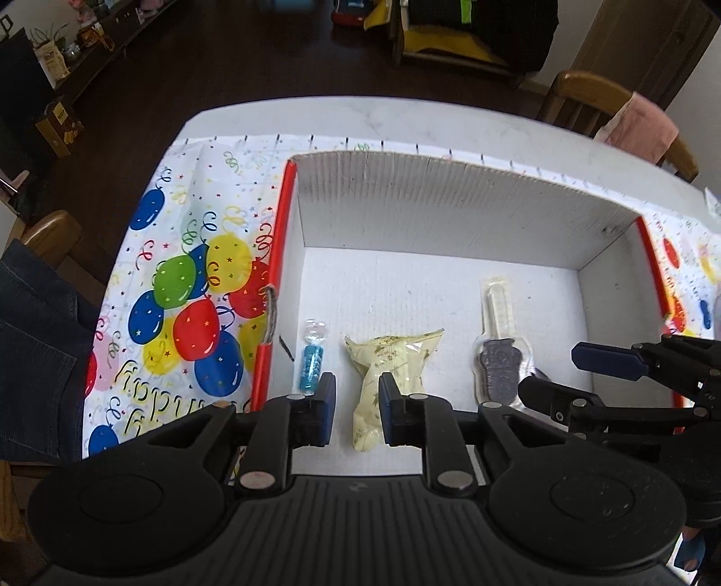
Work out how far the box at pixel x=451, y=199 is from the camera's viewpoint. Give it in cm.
22.3 centimetres
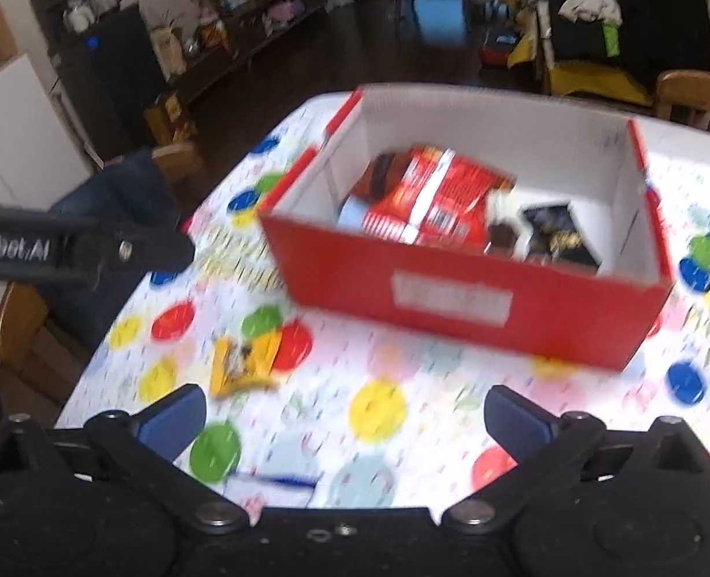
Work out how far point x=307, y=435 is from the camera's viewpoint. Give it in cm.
29.8 centimetres
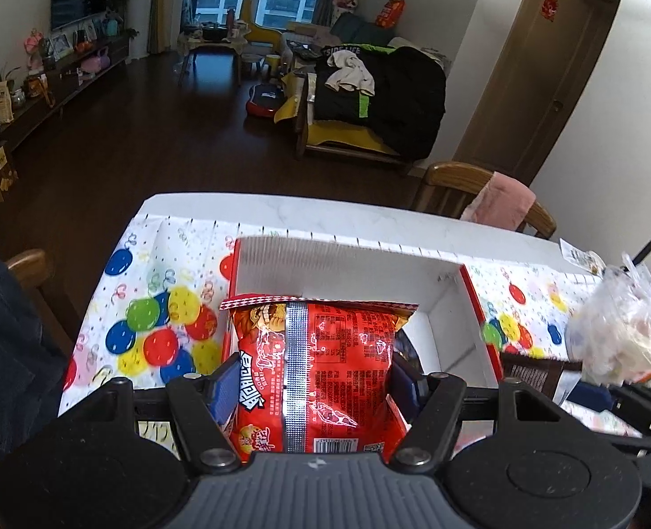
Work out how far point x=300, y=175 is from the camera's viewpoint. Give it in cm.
195.1 centimetres
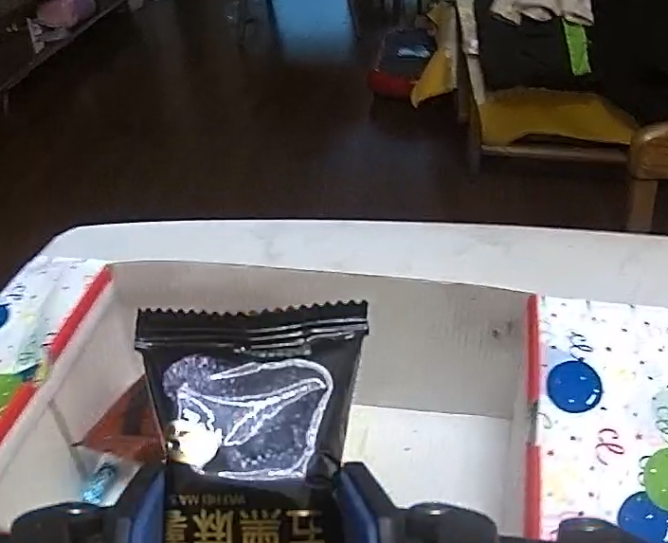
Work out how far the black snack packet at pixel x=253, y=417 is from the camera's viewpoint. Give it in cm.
13.9 centimetres
